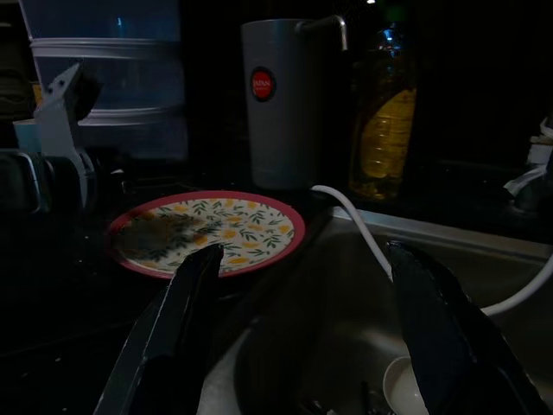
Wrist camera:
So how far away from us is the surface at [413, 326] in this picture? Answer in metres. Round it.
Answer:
The surface at [413, 326] sits about 0.09 metres away.
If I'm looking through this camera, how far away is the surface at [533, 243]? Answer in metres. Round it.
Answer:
Looks like 0.42 metres.
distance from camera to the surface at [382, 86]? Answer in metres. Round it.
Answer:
Around 0.47 metres.
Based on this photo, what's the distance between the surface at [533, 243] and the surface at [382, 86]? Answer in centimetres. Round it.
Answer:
Roughly 28 centimetres in a straight line.
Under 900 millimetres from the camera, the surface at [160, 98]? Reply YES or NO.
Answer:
YES
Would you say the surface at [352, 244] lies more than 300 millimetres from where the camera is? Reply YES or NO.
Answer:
YES
